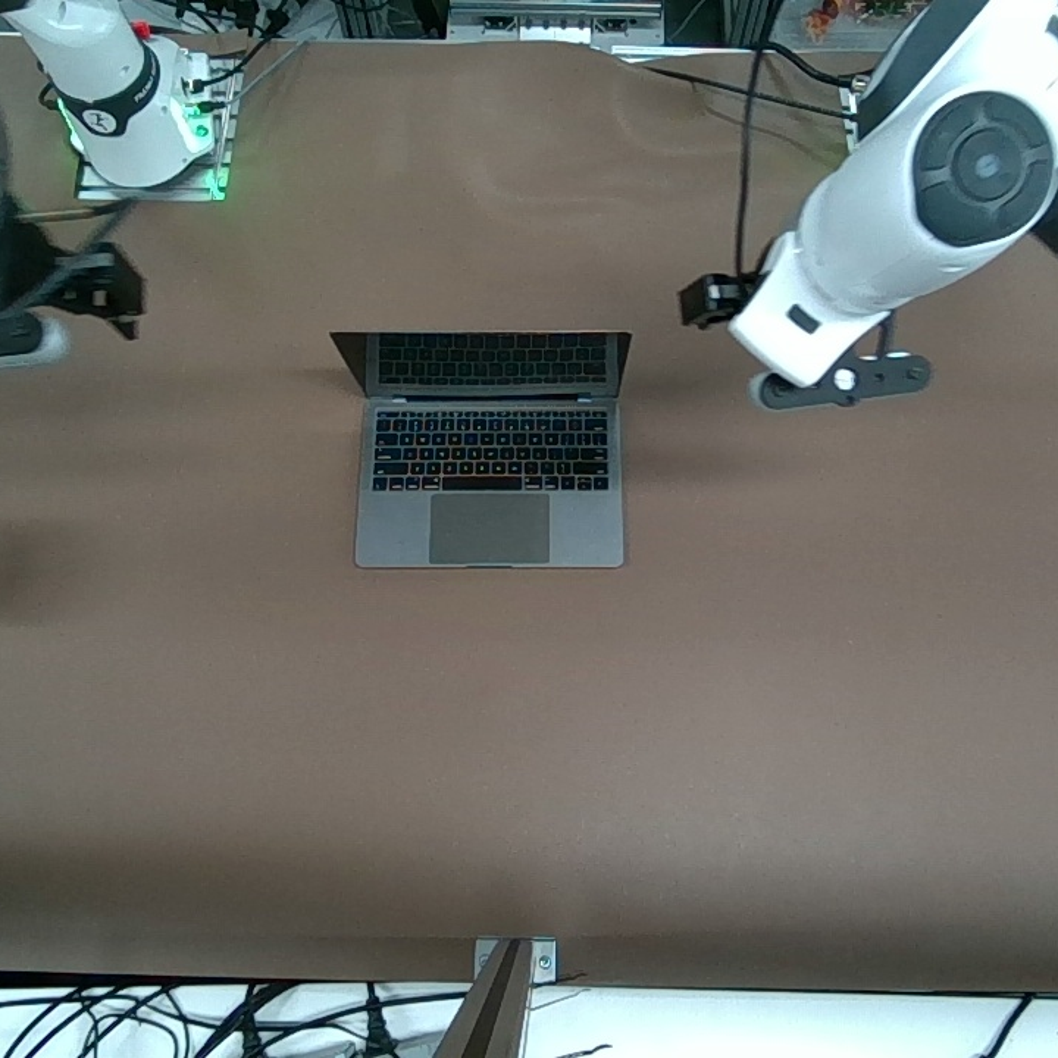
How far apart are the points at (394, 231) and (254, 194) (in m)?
0.20
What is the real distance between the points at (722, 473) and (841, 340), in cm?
54.6
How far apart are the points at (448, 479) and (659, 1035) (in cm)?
62.3
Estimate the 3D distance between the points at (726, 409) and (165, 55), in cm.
82.5
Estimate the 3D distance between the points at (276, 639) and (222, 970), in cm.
33.7
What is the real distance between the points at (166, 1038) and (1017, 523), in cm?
106.9
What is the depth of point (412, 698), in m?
1.04
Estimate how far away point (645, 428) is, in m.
1.15
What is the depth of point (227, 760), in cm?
102.3
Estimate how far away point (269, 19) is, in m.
2.16
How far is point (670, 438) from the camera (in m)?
1.15
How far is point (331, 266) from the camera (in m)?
1.22
